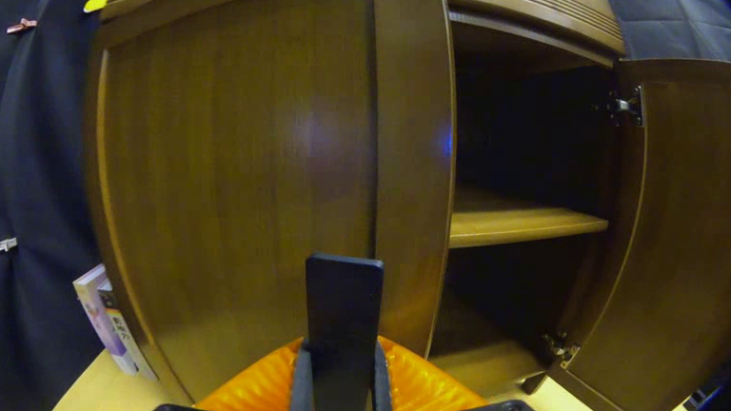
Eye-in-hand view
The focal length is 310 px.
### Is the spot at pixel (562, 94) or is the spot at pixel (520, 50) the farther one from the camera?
The spot at pixel (562, 94).

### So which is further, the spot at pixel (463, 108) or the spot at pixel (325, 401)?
The spot at pixel (463, 108).

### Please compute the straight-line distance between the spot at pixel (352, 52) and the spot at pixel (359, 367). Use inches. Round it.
7 inches.

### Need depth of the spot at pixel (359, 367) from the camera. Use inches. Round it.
5 inches.

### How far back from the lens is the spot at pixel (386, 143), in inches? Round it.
5 inches.

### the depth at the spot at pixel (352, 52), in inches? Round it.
5 inches.

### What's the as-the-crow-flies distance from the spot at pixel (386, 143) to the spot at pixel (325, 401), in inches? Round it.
6 inches.

